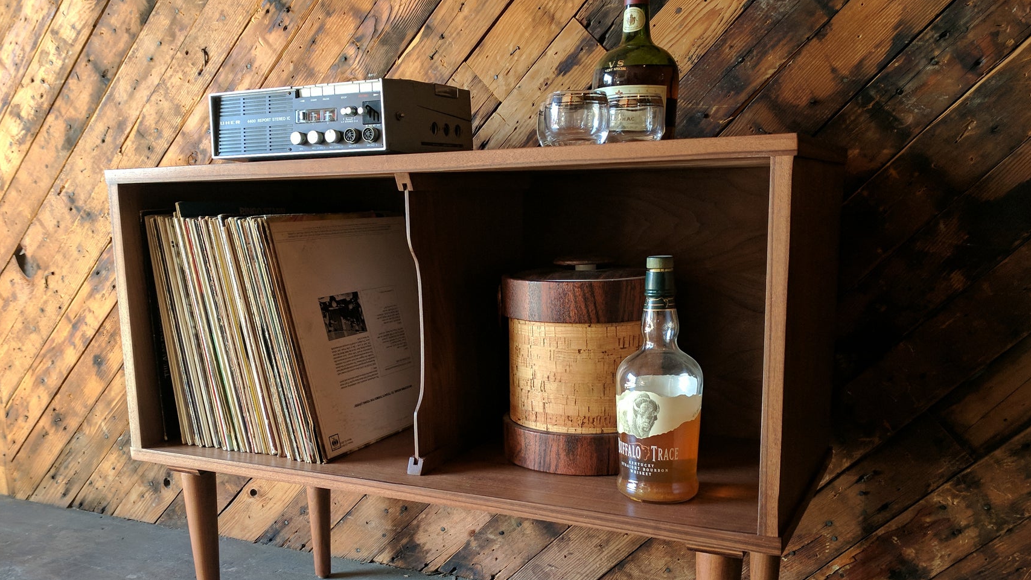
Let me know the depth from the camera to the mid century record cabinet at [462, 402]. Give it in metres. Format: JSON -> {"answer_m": 1.6}
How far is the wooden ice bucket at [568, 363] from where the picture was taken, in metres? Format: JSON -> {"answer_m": 1.5}
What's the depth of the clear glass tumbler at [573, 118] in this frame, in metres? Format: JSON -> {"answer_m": 1.4}
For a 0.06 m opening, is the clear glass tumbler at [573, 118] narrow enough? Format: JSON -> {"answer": false}
